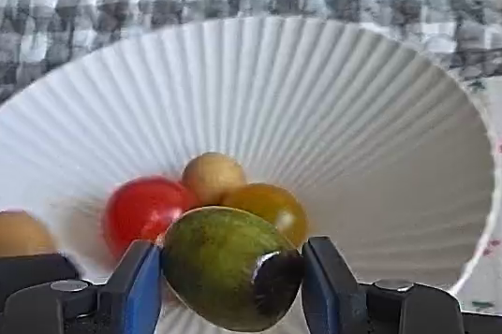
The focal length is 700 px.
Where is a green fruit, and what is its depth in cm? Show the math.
Location: (229, 266)
Endpoints: (176, 221), (286, 312)
Apparent size = √((286 - 176)² + (312 - 221)²) = 143 px
True size ≈ 2.9 cm
Depth = focal length · true size / apparent size = 700 · 2.9 / 143 = 14.2 cm
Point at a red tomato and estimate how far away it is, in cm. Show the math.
Location: (146, 207)
Endpoints: (101, 231), (187, 188)
Apparent size = √((187 - 101)² + (231 - 188)²) = 96 px
True size ≈ 3.7 cm
Depth = focal length · true size / apparent size = 700 · 3.7 / 96 = 27.0 cm
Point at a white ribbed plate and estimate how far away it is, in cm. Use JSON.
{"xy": [338, 113], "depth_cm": 29.4}
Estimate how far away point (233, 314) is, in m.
0.128
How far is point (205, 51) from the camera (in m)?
0.335
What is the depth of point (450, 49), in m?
0.317
